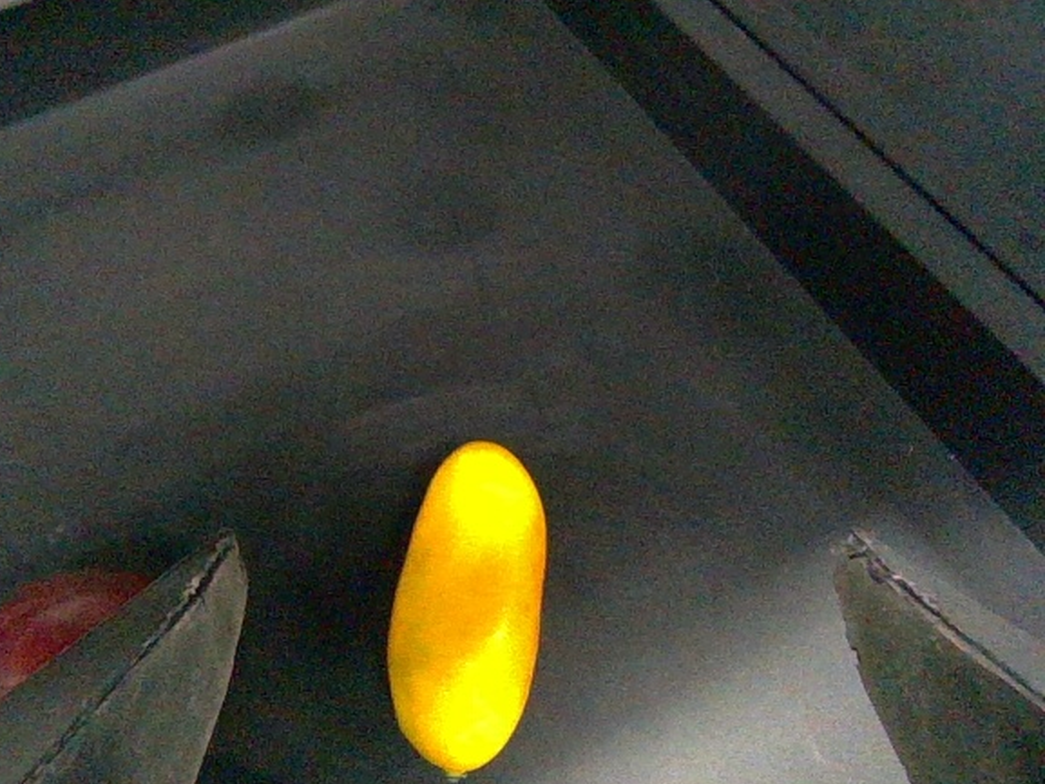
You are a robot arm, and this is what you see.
* **physical length of the yellow-orange mango (centimetres):** 12.3
* **true width of the yellow-orange mango (centimetres):** 5.6
* **depth at the yellow-orange mango (centimetres):** 25.6
* **depth of the red roundish fruit (centimetres):** 26.1
